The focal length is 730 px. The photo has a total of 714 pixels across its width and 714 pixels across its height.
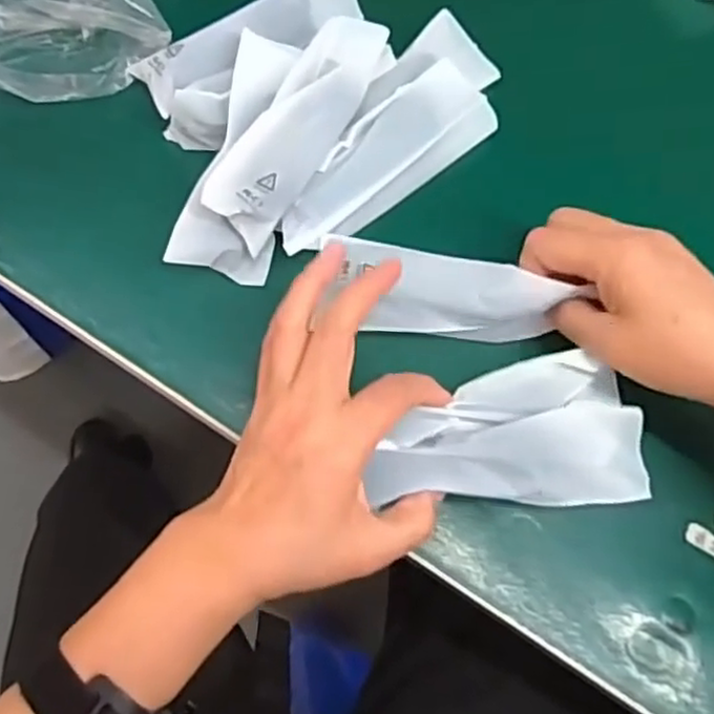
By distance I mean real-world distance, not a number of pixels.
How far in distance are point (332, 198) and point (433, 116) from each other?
84 millimetres

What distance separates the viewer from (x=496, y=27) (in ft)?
2.255

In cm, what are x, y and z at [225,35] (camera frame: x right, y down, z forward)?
(-8.4, -20.7, 44.0)

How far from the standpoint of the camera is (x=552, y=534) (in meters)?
0.398

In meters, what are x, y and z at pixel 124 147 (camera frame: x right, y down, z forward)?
(-0.162, -0.146, 0.479)

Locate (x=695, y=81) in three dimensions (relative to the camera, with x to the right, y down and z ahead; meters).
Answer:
(0.277, -0.231, 0.625)

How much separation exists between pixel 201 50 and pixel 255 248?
142mm

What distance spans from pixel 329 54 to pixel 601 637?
34.1 centimetres

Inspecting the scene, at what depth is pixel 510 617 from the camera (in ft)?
1.272

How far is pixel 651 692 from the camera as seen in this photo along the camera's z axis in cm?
38.3

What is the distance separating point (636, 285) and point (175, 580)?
0.817 feet

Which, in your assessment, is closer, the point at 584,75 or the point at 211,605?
the point at 211,605

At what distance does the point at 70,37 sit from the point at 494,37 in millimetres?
409

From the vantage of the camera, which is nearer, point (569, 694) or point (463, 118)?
point (463, 118)

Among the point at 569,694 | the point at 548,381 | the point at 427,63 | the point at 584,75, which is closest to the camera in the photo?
the point at 548,381

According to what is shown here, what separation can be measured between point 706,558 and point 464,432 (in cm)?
13.3

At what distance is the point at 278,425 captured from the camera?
349 mm

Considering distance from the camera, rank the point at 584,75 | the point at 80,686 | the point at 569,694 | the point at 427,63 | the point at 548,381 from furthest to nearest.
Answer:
the point at 584,75 > the point at 569,694 > the point at 427,63 > the point at 548,381 > the point at 80,686

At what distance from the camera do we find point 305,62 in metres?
0.429

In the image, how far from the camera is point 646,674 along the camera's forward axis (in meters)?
0.385

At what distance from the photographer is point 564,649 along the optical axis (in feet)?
1.267

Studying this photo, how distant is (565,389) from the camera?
39.1 cm

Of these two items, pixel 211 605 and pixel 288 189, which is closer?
pixel 211 605
